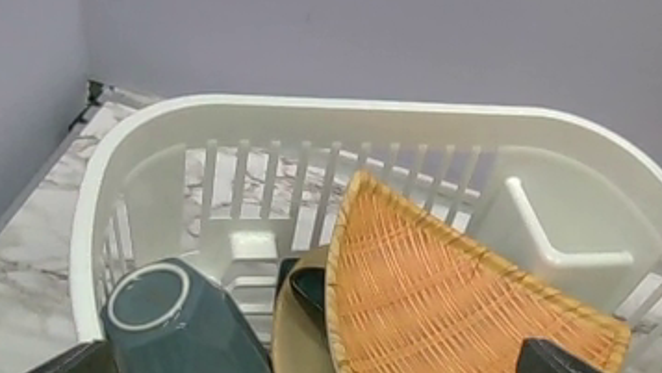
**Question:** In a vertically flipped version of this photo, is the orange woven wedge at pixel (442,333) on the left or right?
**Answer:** right

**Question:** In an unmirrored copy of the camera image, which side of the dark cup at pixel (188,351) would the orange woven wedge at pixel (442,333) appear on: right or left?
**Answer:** right

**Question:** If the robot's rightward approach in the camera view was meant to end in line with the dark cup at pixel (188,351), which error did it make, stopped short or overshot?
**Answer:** overshot

